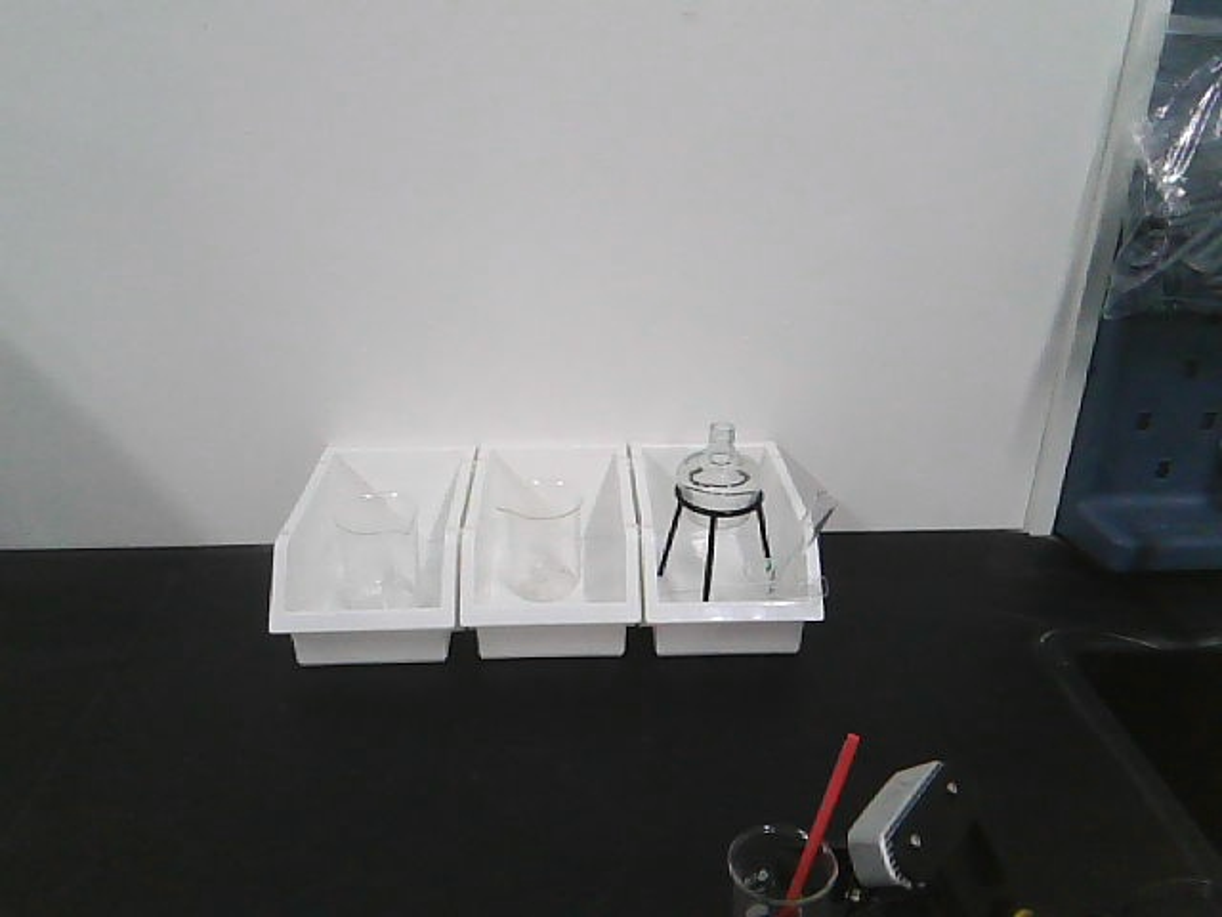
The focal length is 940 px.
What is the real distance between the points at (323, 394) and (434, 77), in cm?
32.6
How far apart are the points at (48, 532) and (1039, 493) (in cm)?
106.6
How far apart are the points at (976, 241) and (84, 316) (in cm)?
87.2
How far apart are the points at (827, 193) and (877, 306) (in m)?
0.125
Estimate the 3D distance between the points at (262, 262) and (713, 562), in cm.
53.7
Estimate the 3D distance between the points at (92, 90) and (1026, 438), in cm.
97.3
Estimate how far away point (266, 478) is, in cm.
99.0
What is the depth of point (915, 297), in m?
0.941
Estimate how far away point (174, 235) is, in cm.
88.9
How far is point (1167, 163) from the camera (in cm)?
82.5
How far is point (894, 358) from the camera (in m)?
0.960
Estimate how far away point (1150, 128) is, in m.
0.839
